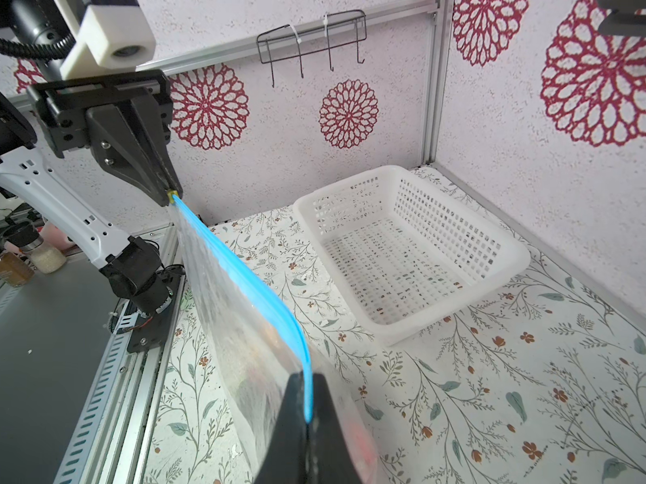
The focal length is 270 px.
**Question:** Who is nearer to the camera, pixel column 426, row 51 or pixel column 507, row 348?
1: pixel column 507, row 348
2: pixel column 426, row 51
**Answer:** 1: pixel column 507, row 348

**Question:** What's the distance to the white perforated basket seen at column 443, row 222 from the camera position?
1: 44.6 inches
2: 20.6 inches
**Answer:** 2: 20.6 inches

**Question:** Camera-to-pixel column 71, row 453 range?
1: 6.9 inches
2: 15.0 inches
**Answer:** 2: 15.0 inches

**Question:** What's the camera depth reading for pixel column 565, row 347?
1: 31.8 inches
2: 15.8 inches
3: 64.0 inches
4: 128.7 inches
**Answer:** 2: 15.8 inches

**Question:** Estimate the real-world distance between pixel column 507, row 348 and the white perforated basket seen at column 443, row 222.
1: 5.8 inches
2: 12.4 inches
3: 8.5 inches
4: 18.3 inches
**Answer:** 3: 8.5 inches

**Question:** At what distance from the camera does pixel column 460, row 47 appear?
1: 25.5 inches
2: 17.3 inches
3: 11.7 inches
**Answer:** 1: 25.5 inches

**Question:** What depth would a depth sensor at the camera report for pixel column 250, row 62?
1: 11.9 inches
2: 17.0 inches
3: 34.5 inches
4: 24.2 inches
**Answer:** 4: 24.2 inches

